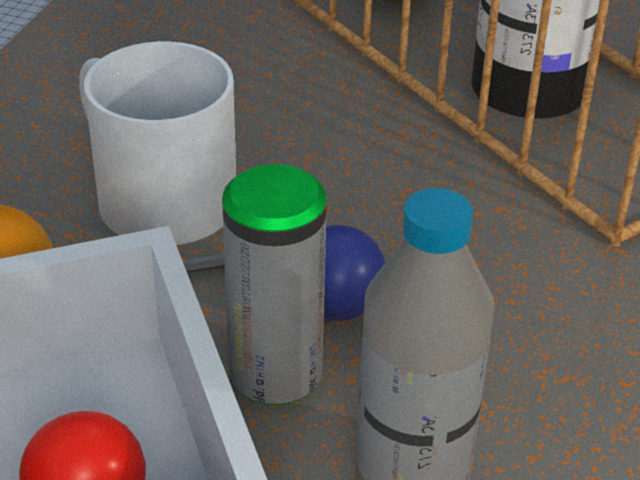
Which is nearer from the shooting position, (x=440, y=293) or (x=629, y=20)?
(x=440, y=293)

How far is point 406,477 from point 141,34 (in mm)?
509

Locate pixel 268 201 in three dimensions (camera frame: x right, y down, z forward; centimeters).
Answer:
(-2.6, -1.9, 63.5)

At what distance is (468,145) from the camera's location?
903mm

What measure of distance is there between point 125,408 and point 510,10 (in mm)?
393

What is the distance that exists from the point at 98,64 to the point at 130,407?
8.96 inches

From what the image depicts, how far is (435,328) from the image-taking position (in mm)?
568

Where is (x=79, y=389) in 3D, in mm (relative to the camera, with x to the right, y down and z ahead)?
(-135, 84, 713)

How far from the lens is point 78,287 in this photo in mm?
701

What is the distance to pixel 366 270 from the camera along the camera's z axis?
2.396 ft

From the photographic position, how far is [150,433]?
68.9 cm

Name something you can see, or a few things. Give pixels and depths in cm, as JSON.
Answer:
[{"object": "bottle", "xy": [424, 348], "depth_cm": 57.1}, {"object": "can", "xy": [275, 282], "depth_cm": 64.6}]

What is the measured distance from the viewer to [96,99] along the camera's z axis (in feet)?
2.649

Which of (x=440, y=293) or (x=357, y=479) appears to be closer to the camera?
(x=440, y=293)

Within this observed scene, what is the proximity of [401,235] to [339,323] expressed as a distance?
93 mm

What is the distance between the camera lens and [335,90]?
954 mm

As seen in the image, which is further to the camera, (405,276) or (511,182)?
(511,182)

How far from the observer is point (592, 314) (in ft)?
2.532
